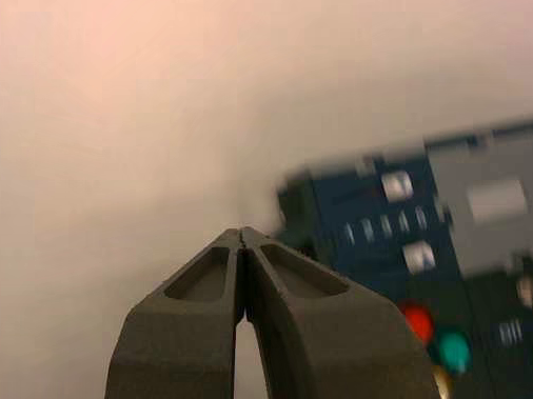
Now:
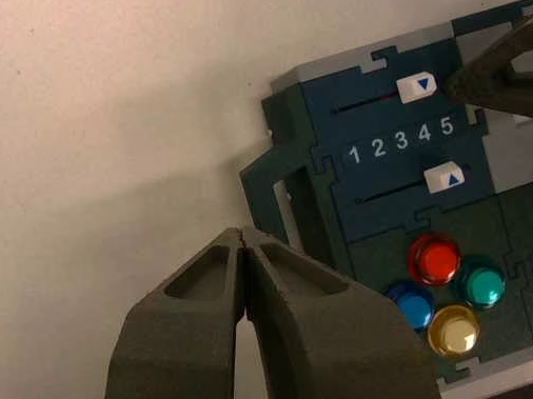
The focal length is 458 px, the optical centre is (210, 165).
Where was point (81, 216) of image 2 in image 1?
[123, 273]
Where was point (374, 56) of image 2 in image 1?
[365, 159]
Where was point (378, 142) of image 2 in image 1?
[366, 221]
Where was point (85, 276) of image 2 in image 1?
[120, 326]
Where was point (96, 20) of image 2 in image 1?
[153, 119]
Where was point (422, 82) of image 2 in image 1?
[400, 179]
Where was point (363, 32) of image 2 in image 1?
[359, 144]
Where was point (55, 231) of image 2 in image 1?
[99, 284]
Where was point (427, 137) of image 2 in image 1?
[405, 222]
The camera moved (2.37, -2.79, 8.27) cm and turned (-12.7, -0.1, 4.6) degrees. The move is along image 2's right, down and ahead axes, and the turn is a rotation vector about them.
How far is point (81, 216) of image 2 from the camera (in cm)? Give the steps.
Same point in image 1: (123, 273)
Lens distortion: small
Corrected for the turn = (123, 273) rotated by (12.7, 0.1, -4.6) degrees = (131, 176)
Shift in x = 131 − 81 = 50 px
Pixels from centre = 131 − 210 = -79 px
Depth = (focal length × move right − pixels from centre × move ahead) / shift = (458 × 2.37 − (-79) × 8.27) / 50 = (1085.46 − (-653.33)) / 50 = 1738.79 / 50 = 34.8 cm
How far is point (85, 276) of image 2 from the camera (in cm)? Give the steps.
Same point in image 1: (120, 326)
Lens distortion: small
Corrected for the turn = (120, 326) rotated by (12.7, 0.1, -4.6) degrees = (134, 225)
Shift in y = 225 − 276 = -51 px
Pixels from centre = 225 − 165 = 60 px
Depth = (focal length × move down − pixels from centre × move ahead) / shift = (458 × (-2.79) − 60 × 8.27) / (-51) = (-1277.82 − 496.2) / (-51) = -1774.02 / (-51) = 34.8 cm
